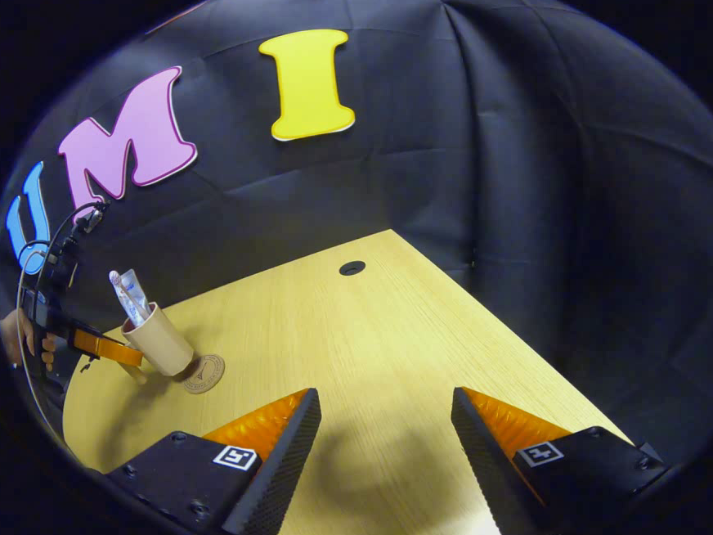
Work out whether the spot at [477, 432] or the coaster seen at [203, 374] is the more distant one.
The coaster seen at [203, 374].
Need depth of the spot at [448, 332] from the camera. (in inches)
12.0 in.
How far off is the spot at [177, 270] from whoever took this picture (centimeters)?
54.7 cm.
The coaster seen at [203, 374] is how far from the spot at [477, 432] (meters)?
0.408 m.
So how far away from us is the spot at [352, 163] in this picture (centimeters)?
53.8 cm.
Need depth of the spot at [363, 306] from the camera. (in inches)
16.1 in.
